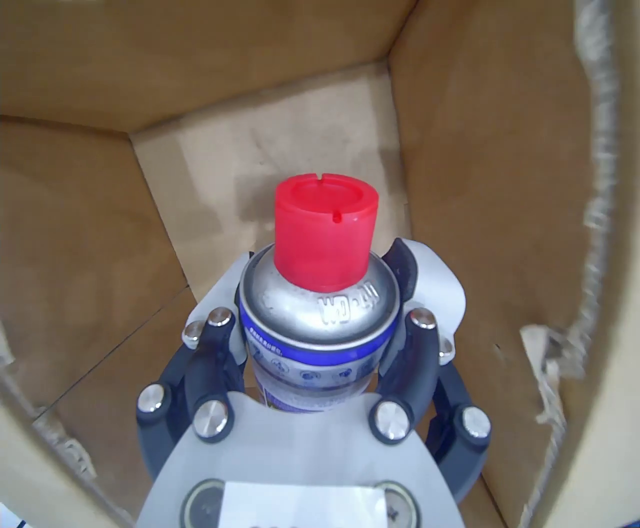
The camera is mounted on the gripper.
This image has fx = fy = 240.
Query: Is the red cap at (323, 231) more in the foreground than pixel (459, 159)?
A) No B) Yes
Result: B)
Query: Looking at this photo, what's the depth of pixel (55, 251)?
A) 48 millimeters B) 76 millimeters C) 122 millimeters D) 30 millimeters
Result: C)
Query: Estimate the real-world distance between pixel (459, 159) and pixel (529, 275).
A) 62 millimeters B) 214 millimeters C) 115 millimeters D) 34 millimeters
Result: A)
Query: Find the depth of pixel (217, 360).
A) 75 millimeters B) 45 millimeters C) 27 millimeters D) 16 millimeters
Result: A)
